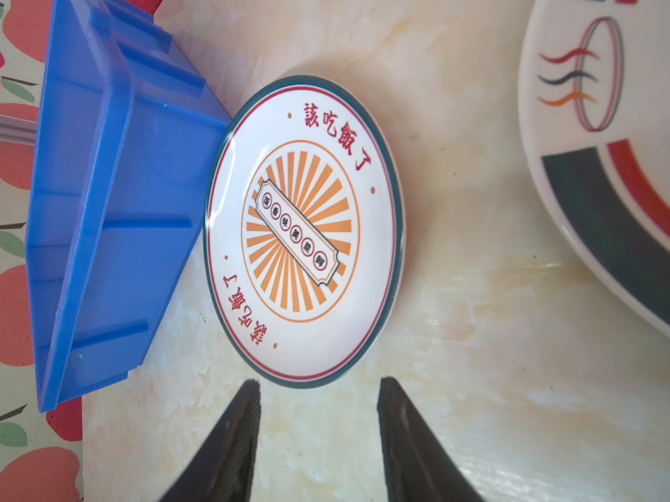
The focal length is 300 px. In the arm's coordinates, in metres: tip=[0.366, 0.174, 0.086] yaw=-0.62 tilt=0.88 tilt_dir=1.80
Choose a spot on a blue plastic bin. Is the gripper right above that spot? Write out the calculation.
Blue plastic bin: pixel (135, 120)
Where the gripper would land: (411, 340)
Offset right in the picture ~ -0.133 m
Offset up in the picture ~ 0.116 m
Picture right, in the arm's axes = (cos(yaw), sin(yaw)) = (cos(-0.62), sin(-0.62)) = (0.814, -0.581)
Picture up, in the arm's axes = (-sin(yaw), cos(yaw)) = (0.581, 0.814)
Move = offset right * picture right + offset up * picture up = -0.133 * (0.814, -0.581) + 0.116 * (0.581, 0.814) = (-0.041, 0.172) m
Goal = tip + move = (0.366, 0.174) + (-0.041, 0.172) = (0.325, 0.346) m
Length of the move = sqrt((-0.041)**2 + 0.172**2) = 0.177 m
Lined up (within 0.02 m)? 0.177 >= 0.02, so no
